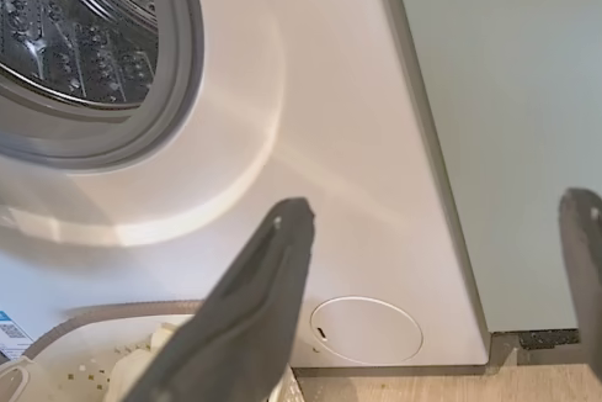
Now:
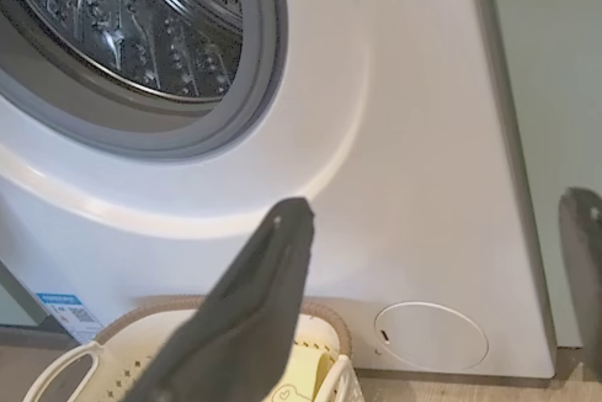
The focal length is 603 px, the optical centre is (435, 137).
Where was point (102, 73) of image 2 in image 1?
[21, 82]
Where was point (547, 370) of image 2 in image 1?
[481, 357]
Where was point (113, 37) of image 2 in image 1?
[36, 46]
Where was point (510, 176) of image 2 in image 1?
[429, 168]
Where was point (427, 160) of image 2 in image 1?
[349, 156]
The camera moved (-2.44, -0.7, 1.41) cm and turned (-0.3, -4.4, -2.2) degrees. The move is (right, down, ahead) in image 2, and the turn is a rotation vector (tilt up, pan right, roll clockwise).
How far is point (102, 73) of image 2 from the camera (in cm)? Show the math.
Match in image 1: (21, 82)
Lens distortion: too large to triangulate
Depth by eye ≈ 55.0 cm
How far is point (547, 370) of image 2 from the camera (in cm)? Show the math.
Match in image 1: (481, 357)
Lens distortion: small
Without the rotation = (481, 357) rotated by (0.3, 4.4, 2.2) degrees = (519, 358)
Shift in x = 519 − 547 = -28 px
Pixels from centre = 519 − 435 = 84 px
Depth = (focal length × move right − pixels from centre × move ahead) / shift = (603 × (-2.44) − 84 × 1.41) / (-28) = (-1471.32 − 118.44) / (-28) = -1589.76 / (-28) = 56.8 cm
